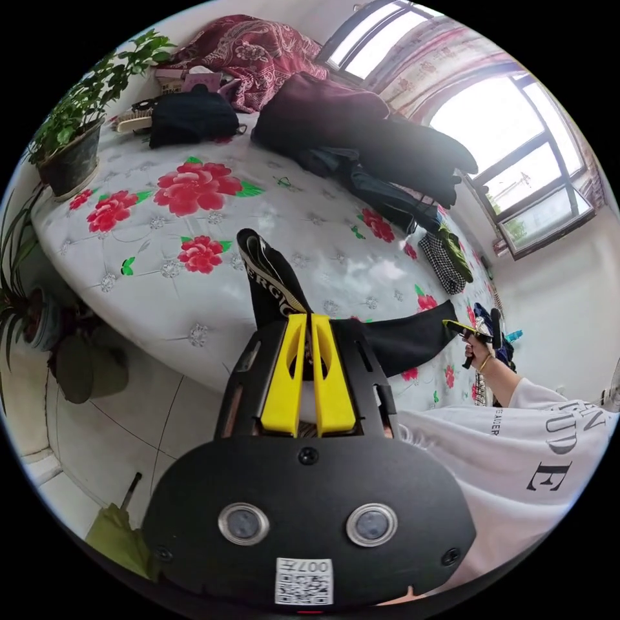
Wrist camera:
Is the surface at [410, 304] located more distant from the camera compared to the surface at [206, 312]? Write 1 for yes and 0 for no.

1

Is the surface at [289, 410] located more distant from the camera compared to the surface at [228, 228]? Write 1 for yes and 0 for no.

0

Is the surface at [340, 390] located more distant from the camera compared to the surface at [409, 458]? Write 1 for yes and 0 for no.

1

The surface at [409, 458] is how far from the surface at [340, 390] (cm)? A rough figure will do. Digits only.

4

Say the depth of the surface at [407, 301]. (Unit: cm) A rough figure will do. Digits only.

44

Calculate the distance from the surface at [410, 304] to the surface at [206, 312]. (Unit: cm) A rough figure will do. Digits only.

46

